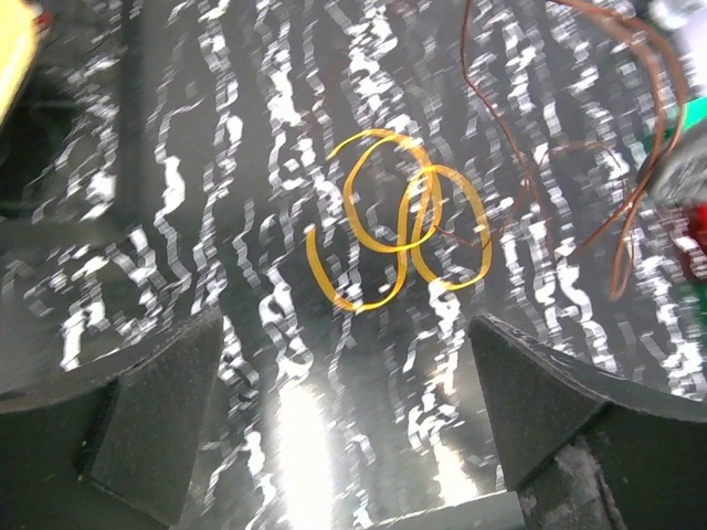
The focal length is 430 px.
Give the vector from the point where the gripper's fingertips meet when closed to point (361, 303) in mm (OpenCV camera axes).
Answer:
(8, 12, 249)

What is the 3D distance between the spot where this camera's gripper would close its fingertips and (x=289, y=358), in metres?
0.227

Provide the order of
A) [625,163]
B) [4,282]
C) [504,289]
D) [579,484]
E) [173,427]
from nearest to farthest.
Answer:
1. [579,484]
2. [173,427]
3. [4,282]
4. [504,289]
5. [625,163]

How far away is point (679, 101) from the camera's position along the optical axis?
67.2 cm

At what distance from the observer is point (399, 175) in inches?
17.96

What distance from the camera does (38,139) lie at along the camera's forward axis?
0.353 meters

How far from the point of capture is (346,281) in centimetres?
40.0

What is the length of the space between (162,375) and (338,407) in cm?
28.3

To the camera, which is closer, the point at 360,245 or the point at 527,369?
the point at 527,369

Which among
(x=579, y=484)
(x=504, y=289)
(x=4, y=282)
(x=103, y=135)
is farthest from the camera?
(x=504, y=289)

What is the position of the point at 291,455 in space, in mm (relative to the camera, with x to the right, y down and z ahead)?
(-51, 148, 340)

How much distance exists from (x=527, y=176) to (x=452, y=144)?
4.05 inches

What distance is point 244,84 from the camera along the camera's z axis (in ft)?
1.417

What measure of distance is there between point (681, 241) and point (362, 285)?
0.461m

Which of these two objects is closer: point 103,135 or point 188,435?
point 188,435

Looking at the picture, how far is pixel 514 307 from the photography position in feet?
1.477

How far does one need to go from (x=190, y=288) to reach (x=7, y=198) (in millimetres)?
155

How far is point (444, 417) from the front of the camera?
390mm

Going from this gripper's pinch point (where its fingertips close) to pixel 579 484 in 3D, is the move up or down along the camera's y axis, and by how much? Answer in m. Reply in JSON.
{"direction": "down", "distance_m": 0.022}

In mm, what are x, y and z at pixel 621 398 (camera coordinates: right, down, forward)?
(49, 24, 79)

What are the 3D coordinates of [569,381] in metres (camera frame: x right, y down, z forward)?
(0.044, 0.023, 0.088)

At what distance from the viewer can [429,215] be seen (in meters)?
0.452

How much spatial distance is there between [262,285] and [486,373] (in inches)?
10.59

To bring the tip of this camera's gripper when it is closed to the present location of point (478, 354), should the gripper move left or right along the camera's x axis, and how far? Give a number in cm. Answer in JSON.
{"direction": "right", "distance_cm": 4.3}

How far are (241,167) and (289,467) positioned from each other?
266 millimetres

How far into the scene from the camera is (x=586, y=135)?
573mm

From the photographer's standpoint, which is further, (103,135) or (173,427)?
(103,135)
